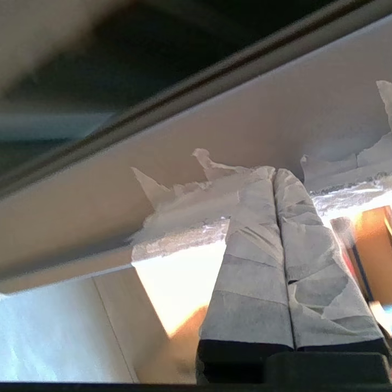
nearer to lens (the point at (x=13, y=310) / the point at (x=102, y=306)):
the point at (x=13, y=310)
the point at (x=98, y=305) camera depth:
1.37 m
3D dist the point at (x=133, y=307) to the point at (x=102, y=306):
0.14 m
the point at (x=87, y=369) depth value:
1.25 m
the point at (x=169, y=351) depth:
1.33 m
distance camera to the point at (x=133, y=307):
1.49 m
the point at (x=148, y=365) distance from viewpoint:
1.37 m
